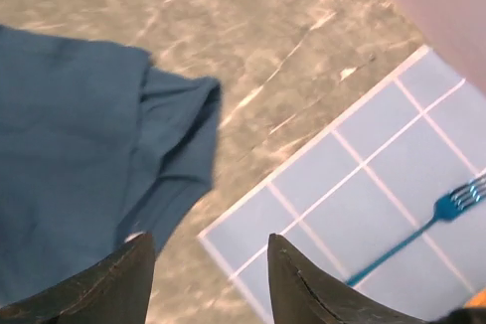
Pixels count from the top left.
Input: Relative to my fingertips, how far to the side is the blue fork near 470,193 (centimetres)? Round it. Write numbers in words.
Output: Right by twenty-four centimetres.
